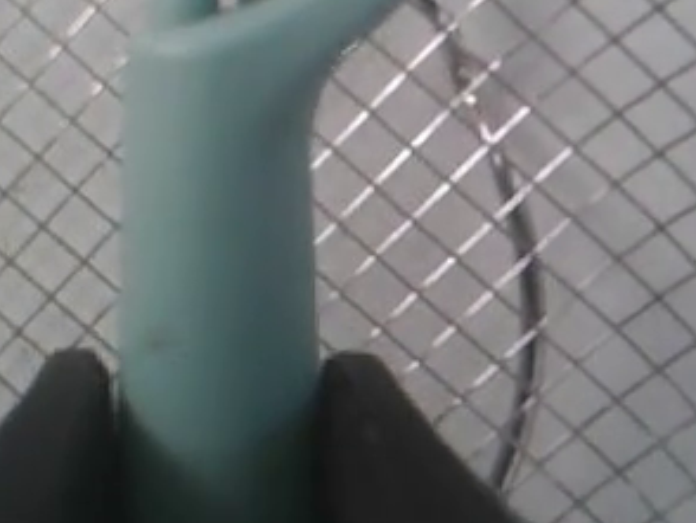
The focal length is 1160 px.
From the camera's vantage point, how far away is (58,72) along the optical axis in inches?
5.38

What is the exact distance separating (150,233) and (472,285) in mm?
57

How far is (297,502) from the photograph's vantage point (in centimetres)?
10.5

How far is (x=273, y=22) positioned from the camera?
0.325ft

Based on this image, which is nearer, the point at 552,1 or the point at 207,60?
the point at 207,60

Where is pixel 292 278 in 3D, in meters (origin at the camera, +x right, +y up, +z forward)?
(-0.005, -0.001, 0.103)

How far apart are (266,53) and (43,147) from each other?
0.050 m

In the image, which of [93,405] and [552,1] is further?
[552,1]

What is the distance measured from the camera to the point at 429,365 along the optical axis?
15.1cm

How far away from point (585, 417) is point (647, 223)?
26mm

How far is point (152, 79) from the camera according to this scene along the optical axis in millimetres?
99

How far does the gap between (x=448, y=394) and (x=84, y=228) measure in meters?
0.050

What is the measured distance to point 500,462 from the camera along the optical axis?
155mm

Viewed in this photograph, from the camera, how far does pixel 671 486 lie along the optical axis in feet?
0.525

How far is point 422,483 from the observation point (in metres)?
0.095

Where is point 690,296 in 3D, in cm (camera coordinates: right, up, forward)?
(4.2, -0.4, 15.2)

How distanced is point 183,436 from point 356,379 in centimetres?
2.1

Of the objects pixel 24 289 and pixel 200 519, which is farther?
pixel 24 289

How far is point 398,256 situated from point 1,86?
0.053 meters

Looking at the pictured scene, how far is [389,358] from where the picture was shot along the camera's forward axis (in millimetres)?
149

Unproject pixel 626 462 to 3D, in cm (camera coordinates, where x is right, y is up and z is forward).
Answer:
(3.5, -2.5, 15.8)
